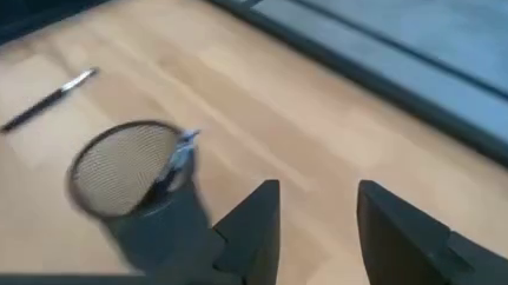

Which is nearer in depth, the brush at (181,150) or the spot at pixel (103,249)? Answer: brush at (181,150)
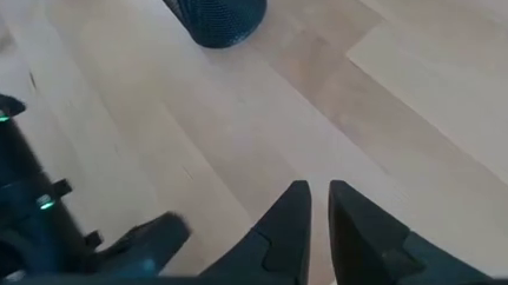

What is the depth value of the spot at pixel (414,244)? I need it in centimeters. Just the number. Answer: 6.7
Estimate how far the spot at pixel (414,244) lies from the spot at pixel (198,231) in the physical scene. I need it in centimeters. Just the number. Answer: 25.6
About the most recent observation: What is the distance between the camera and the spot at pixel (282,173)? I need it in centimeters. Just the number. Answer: 29.9
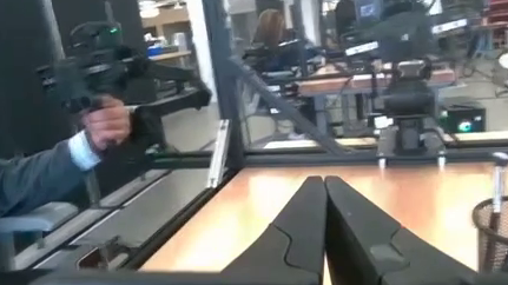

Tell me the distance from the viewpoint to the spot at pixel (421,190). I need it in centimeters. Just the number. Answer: 61.3
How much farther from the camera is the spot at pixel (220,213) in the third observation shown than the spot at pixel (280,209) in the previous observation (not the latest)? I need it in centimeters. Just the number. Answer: 58.3
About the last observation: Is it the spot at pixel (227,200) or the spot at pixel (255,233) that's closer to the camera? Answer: spot at pixel (255,233)
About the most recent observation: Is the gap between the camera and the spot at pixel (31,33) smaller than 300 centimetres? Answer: yes
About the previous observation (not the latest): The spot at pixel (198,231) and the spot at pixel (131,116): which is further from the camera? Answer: spot at pixel (131,116)
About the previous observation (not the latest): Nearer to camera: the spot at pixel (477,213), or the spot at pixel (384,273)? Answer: spot at pixel (384,273)
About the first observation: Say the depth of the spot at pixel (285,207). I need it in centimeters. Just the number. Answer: 37.3
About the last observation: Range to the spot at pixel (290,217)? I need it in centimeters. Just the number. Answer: 7.9
